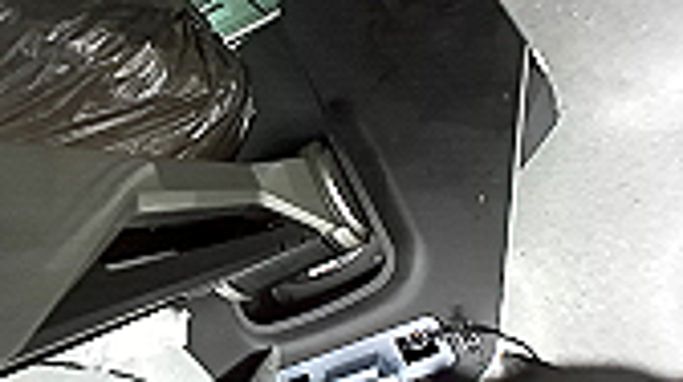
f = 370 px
### From where this photo was taken, how far away is the spot at pixel (355, 253) (centimetres)?
41.1

### How much further from the lens than the spot at pixel (493, 42) is the spot at pixel (522, 237) (centimetres)?
24.3

### Find the distance between the spot at pixel (392, 18) and the camera. Use centimetres.
45.5

### Report the depth value at the spot at pixel (676, 205). Use centimetres.
58.6

### Which is the far one, the spot at pixel (469, 18) or the spot at pixel (22, 201)?
spot at pixel (469, 18)

